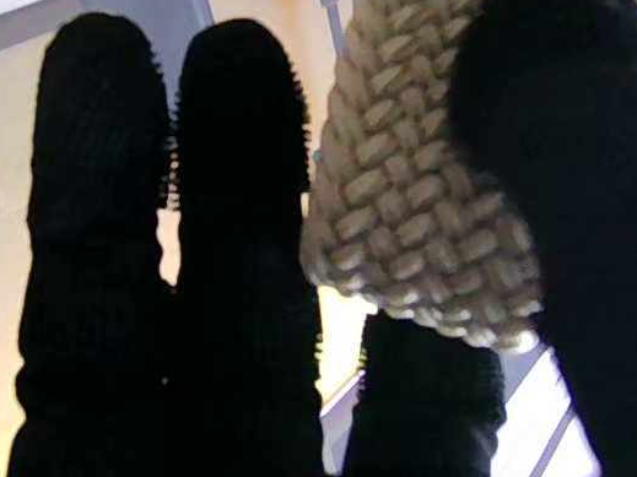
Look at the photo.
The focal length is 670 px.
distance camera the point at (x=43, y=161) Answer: 3.5in
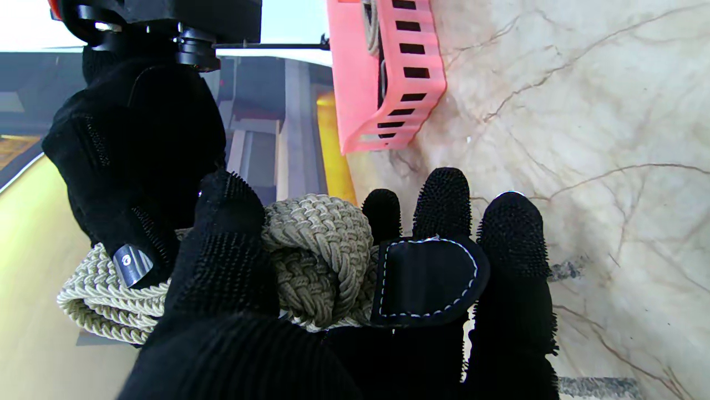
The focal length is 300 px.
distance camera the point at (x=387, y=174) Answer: 17.3in
